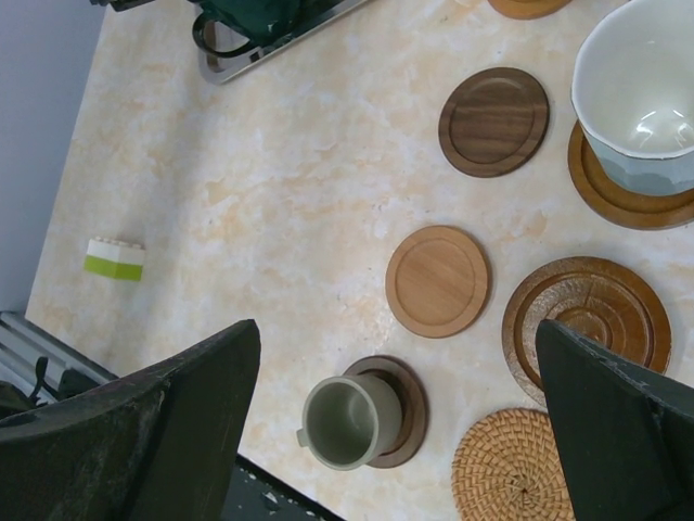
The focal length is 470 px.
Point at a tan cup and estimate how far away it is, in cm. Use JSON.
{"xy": [350, 415], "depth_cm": 38.6}
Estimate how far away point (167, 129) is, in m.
0.566
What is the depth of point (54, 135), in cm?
69.4
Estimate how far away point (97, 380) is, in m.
0.566
